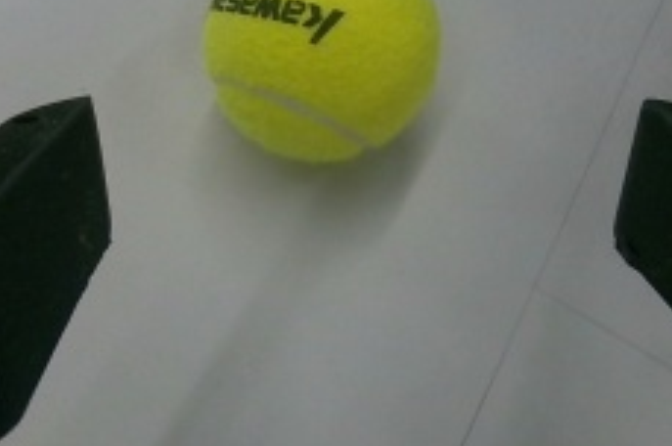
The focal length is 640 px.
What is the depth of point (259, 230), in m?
0.19
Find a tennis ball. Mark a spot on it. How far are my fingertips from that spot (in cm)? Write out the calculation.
Where the fingertips would meet: at (350, 160), depth ≈ 10.8 cm
Tennis ball: at (321, 39), depth ≈ 15.3 cm
Ahead = object depth − fingertip depth = 15.3 − 10.8 = 4.5 cm
Right of the fingertips ≈ -0.5 cm
Down from the fingertips ≈ -3.1 cm
Distance = √(ahead² + right² + down²) = √(4.5² + (-0.5)² + (-3.1)²) = 5.5 cm
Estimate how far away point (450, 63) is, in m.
0.23
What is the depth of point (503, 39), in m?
0.24
